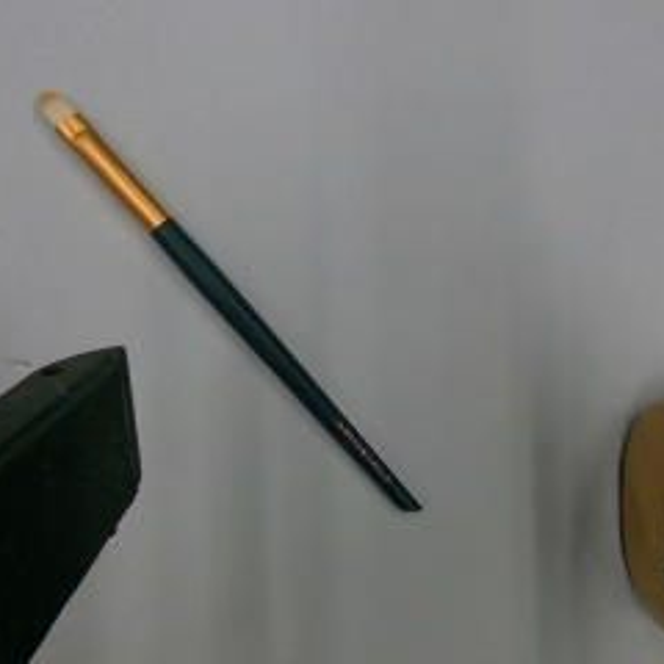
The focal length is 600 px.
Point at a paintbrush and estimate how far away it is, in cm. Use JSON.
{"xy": [233, 308], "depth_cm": 16.5}
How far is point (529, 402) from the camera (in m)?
0.194
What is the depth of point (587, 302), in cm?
20.2
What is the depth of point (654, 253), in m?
0.210
